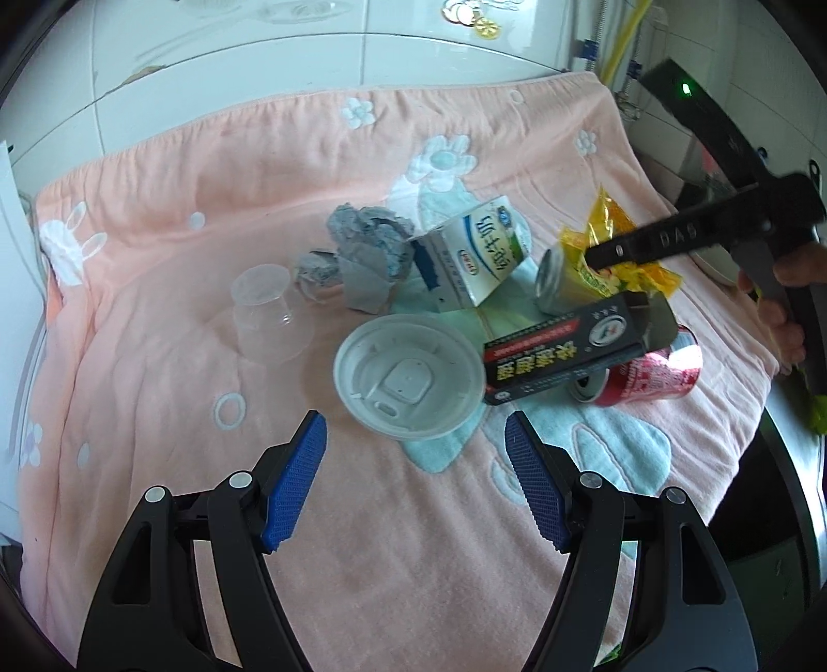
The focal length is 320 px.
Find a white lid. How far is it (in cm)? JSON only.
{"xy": [409, 376], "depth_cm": 21.3}
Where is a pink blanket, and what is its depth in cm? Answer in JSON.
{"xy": [414, 561], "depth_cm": 13.7}
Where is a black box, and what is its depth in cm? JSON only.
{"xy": [615, 330], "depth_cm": 15.5}
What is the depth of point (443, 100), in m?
0.331
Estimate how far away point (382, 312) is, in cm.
25.0
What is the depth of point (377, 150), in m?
0.322
